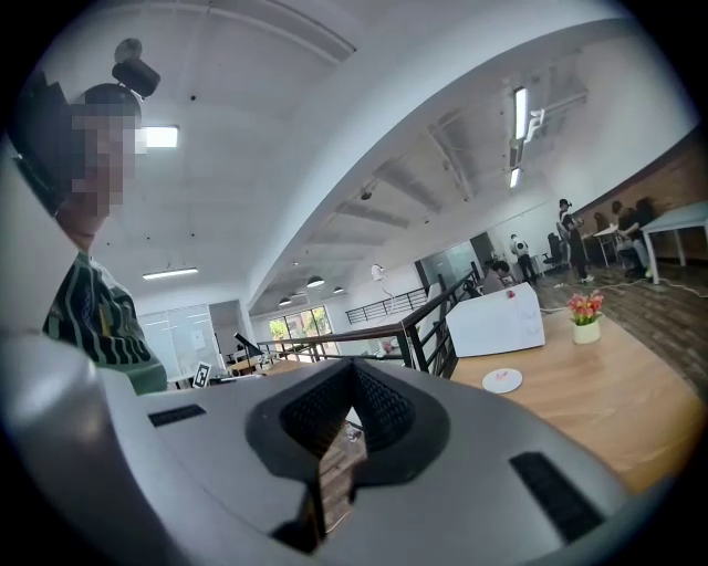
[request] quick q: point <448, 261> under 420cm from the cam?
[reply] no
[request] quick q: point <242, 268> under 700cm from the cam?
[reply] yes
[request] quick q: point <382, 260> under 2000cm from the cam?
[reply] yes
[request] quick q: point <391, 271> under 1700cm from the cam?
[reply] yes
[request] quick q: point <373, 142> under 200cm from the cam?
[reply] yes
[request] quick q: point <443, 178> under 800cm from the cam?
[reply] yes
